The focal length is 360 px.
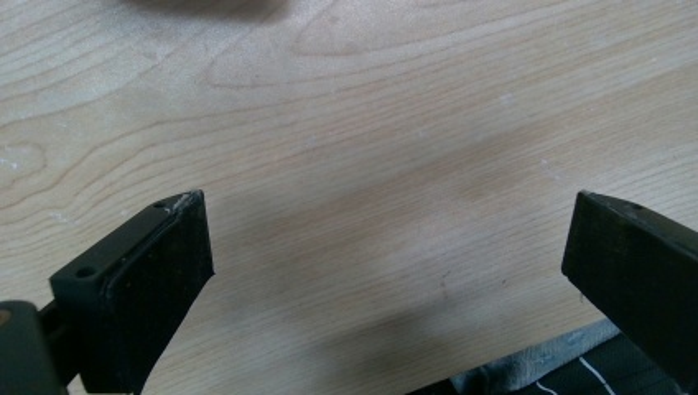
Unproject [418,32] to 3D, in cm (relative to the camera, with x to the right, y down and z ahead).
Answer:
(2.1, -5.1, 10.9)

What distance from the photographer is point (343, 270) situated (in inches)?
4.88

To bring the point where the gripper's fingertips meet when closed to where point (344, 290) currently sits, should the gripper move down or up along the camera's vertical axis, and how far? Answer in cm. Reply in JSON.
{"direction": "down", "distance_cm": 3.1}

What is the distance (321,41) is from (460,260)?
0.09 metres

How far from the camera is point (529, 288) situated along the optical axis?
5.18 inches

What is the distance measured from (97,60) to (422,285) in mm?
125

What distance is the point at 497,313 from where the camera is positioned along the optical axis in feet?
0.43

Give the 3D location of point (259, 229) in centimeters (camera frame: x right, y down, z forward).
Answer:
(-3.0, 1.1, 11.8)

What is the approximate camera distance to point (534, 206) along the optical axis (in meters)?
0.12

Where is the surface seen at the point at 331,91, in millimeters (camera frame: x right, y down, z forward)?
(-5, -33, 111)

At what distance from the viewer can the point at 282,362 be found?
0.426 feet

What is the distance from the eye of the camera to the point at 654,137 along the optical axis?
120mm

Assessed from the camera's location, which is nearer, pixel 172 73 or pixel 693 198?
pixel 172 73

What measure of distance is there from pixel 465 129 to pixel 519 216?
3.6 centimetres

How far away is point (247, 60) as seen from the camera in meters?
0.11

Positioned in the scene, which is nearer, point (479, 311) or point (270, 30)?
point (270, 30)

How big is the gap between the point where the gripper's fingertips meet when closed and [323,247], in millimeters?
26

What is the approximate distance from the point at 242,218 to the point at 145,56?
56 millimetres

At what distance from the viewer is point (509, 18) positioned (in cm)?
11.0

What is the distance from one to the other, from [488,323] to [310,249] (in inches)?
2.84

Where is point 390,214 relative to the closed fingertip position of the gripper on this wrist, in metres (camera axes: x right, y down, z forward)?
(0.004, 0.004, 0.009)

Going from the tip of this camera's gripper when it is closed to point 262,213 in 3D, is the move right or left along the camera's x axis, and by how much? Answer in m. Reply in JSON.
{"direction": "left", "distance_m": 0.038}

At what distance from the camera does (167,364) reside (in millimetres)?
127

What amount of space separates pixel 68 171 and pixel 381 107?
0.328 ft
